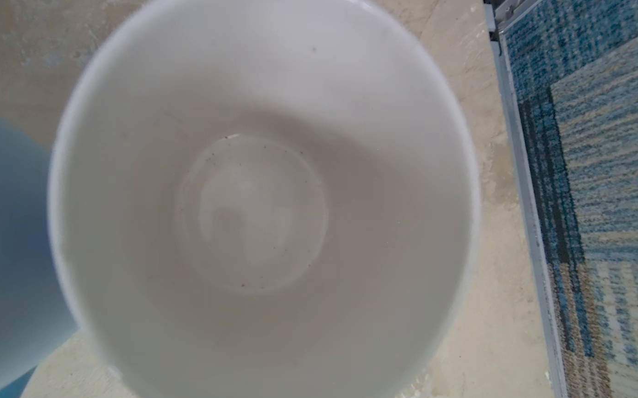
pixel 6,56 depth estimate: 14.8 cm
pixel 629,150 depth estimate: 21.6 cm
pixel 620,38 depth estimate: 21.9 cm
